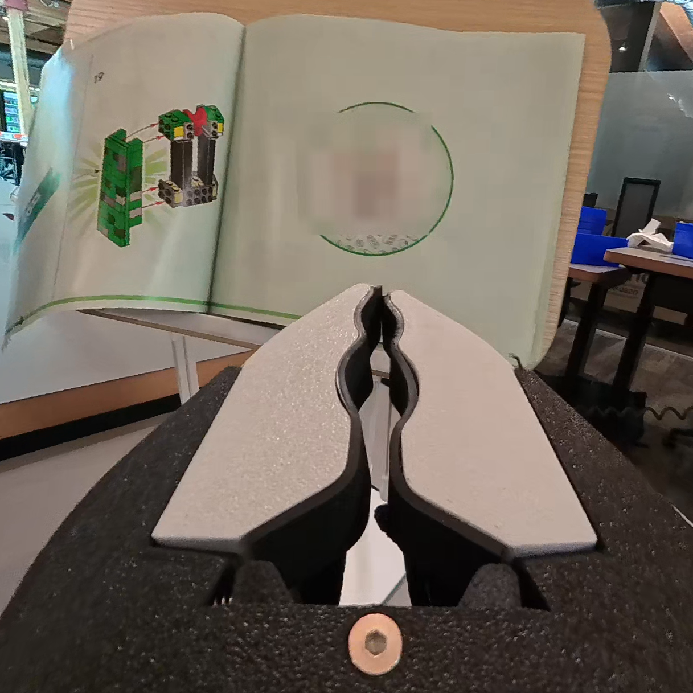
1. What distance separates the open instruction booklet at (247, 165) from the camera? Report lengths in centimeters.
26.7 cm
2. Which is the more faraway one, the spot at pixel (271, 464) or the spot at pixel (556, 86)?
the spot at pixel (556, 86)
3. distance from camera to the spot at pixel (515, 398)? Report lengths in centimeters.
8.6 cm
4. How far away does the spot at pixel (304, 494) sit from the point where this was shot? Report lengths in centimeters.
7.1 cm
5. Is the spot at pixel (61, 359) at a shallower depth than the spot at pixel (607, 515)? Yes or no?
no
